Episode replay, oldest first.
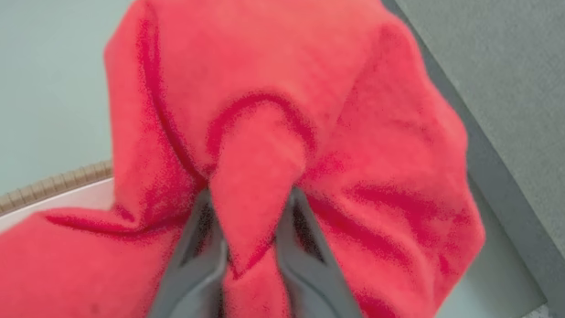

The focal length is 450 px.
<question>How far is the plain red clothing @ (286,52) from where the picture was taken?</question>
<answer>9.5 centimetres.</answer>
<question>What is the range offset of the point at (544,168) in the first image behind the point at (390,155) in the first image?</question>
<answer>29.1 centimetres.</answer>
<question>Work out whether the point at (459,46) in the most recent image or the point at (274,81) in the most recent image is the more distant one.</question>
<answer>The point at (459,46) in the most recent image.</answer>
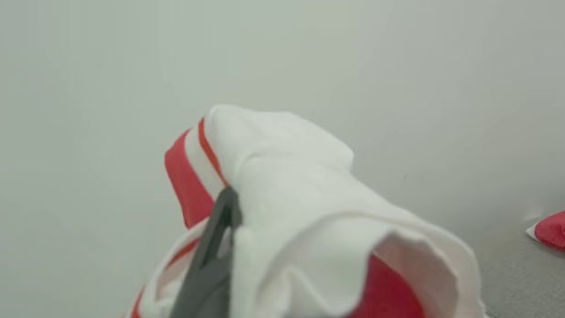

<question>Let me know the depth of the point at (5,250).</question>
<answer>57.8 centimetres.</answer>
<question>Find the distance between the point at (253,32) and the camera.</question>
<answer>66.5 centimetres.</answer>
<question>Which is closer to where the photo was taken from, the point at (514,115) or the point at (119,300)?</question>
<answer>The point at (119,300).</answer>
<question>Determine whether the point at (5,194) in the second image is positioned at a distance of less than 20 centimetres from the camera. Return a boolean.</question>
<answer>False</answer>
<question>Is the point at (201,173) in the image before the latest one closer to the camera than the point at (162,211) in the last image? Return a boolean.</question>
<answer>True</answer>
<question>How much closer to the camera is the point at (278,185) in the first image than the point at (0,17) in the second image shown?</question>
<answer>41.0 centimetres.</answer>
